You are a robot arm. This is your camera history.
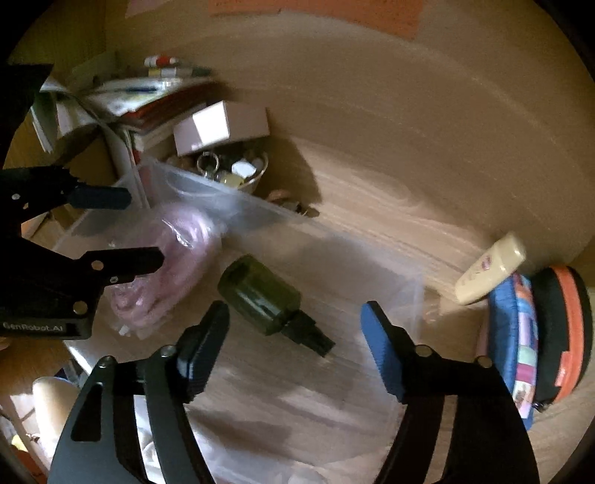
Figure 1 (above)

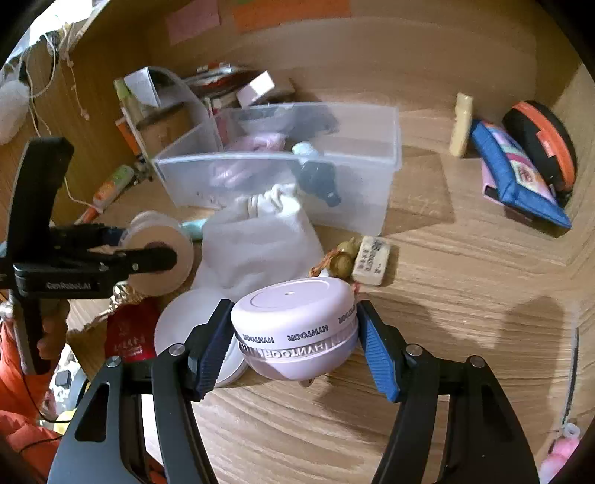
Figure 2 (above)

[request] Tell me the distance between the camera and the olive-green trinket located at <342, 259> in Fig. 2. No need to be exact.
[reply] 16 cm.
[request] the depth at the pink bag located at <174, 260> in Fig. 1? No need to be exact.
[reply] 18 cm.
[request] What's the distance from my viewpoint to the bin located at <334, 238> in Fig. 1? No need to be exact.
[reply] 15 cm.
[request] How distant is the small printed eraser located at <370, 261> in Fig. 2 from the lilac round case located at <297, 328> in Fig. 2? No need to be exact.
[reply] 10 cm.
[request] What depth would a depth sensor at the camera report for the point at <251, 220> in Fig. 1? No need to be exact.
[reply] 18 cm.
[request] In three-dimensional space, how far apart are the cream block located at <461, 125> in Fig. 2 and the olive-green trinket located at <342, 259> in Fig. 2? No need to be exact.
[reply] 28 cm.
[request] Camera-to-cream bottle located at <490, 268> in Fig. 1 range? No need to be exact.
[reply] 17 cm.
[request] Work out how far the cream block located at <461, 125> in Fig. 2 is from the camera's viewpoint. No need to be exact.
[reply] 23 cm.
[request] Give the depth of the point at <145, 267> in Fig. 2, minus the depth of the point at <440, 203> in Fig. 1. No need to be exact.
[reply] -6 cm.
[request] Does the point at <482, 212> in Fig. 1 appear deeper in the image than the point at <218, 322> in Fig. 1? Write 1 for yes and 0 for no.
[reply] 1
